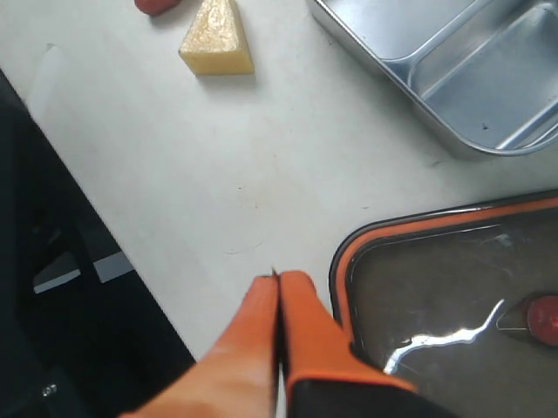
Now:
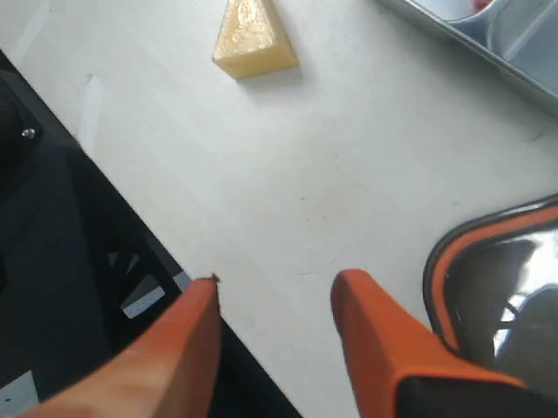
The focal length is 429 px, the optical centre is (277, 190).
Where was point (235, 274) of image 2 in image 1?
[168, 249]
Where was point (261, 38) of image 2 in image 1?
[227, 42]
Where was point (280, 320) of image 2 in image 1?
[203, 294]
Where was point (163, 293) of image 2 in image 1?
[79, 273]
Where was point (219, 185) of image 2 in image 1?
[165, 166]
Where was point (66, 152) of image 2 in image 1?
[13, 112]
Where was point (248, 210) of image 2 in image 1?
[189, 192]
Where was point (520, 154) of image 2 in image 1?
[421, 175]
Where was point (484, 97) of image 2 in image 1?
[400, 126]
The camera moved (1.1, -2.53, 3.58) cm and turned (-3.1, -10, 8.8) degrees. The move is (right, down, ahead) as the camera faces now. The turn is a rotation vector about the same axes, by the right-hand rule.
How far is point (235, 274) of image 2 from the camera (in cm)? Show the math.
Same point in image 1: (168, 249)
Lens distortion: small
Corrected for the turn = (168, 249) rotated by (3.1, 10, -8.8) degrees = (253, 234)
Shift in y = 234 − 274 = -40 px
Pixels from centre = 234 − 190 = 44 px
Depth = (focal length × move down − pixels from centre × move ahead) / shift = (429 × (-2.53) − 44 × 3.58) / (-40) = (-1085.37 − 157.52) / (-40) = -1242.89 / (-40) = 31.1 cm
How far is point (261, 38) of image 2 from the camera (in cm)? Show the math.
Same point in image 1: (227, 42)
Lens distortion: small
Corrected for the turn = (227, 42) rotated by (3.1, 10, -8.8) degrees = (278, 21)
Shift in x = 278 − 261 = 17 px
Pixels from centre = 278 − 277 = 1 px
Depth = (focal length × move right − pixels from centre × move ahead) / shift = (429 × 1.1 − 1 × 3.58) / 17 = (471.9 − 3.58) / 17 = 468.32 / 17 = 27.5 cm
